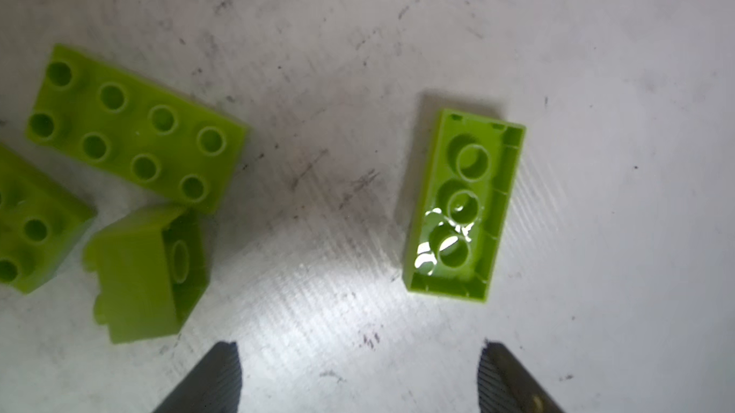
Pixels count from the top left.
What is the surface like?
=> Pale grey-white, with dark scuff marks
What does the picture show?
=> Four green toy building bricks lie on a scuffed, pale surface, with the dark tips of a gripper at the bottom edge.
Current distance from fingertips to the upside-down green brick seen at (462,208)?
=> Approx. 6.3cm
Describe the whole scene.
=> Three green toy bricks are grouped at the left, one of them lying on its side and one cut off by the photo's edge. A fourth green brick lies upside down right of centre, showing its hollow underside with three round tubes. The pale surface beneath has dark scuffs, and two dark gripper tips show at the bottom.
